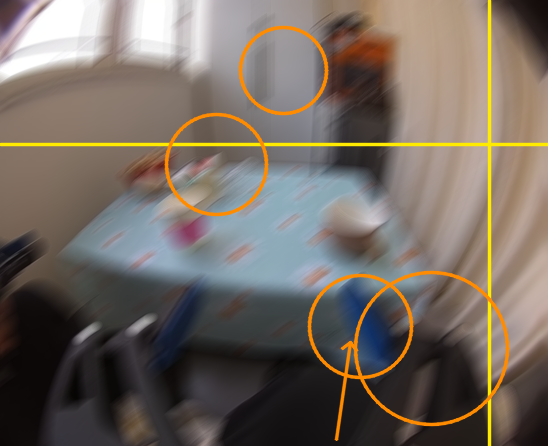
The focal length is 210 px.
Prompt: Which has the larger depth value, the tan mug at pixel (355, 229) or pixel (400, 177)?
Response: Pixel (400, 177)

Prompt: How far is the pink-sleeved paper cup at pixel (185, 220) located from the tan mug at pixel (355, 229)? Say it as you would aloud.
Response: Twenty-six centimetres

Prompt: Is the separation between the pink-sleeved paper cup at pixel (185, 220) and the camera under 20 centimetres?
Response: No

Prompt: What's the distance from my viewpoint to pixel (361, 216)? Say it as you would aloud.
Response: Thirty-six centimetres

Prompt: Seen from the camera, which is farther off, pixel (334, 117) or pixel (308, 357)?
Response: Pixel (334, 117)

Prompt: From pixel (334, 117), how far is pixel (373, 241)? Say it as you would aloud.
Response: One hundred twenty-six centimetres

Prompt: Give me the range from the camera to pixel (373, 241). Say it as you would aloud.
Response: Thirty-one centimetres

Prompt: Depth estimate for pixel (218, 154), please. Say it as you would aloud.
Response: One hundred eighty centimetres

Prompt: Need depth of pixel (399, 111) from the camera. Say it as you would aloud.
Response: Ninety-five centimetres

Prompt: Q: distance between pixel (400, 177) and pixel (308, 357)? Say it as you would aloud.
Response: One hundred fourteen centimetres

